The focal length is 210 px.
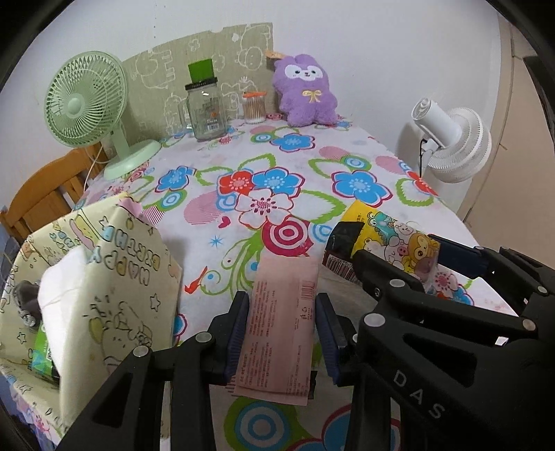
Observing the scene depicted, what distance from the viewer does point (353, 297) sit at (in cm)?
16.1

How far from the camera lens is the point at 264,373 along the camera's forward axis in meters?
0.10

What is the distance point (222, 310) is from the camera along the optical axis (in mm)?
163

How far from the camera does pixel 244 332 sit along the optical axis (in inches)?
4.16

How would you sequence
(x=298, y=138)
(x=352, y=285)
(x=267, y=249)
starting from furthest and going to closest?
(x=298, y=138) > (x=267, y=249) > (x=352, y=285)

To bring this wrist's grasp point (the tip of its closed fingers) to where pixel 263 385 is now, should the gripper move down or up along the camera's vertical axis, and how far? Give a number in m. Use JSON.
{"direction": "down", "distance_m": 0.040}

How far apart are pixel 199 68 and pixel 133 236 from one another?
1.303 feet

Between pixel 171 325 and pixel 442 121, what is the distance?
73.6 cm

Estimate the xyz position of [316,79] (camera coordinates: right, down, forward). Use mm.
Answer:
(83, -369, 376)

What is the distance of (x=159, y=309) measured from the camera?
131 millimetres

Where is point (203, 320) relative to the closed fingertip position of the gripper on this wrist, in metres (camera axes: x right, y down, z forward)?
(-0.062, 0.028, 0.027)

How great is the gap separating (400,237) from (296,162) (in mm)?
227

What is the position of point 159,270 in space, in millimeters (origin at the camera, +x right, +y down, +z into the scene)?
(-90, 21, 142)

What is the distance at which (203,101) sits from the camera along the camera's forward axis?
349 millimetres

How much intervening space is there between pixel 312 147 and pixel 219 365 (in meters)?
0.35

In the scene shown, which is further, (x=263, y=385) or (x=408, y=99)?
(x=408, y=99)

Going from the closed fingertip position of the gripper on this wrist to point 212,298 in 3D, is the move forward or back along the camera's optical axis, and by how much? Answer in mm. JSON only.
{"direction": "forward", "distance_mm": 41}

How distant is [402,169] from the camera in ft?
0.94

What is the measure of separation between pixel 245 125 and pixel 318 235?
40.0cm

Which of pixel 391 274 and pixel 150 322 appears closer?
pixel 391 274

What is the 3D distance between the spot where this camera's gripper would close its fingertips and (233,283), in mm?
63

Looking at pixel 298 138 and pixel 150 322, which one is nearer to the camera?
pixel 150 322

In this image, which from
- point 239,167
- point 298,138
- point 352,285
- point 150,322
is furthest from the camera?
point 298,138

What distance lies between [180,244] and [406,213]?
262 millimetres

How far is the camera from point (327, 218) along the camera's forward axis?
8.80 inches

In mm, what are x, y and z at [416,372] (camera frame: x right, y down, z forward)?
(36, 34, 39)

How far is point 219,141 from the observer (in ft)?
1.32
